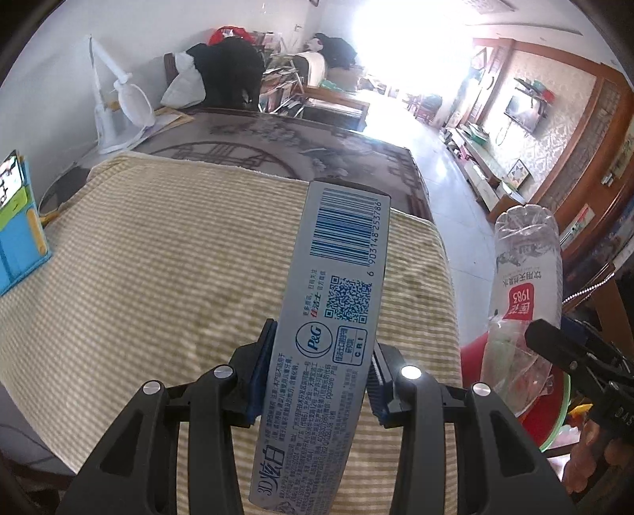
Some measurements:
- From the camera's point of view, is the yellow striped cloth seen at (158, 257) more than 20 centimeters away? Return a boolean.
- True
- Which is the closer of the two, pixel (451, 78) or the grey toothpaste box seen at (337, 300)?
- The grey toothpaste box seen at (337, 300).
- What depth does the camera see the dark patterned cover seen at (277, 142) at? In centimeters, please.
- Approximately 52.4 centimeters.
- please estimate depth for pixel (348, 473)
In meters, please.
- Approximately 0.165 meters.
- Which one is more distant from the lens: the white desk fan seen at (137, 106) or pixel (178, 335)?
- The white desk fan seen at (137, 106).
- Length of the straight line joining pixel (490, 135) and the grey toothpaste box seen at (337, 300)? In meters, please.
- Approximately 3.888 meters.
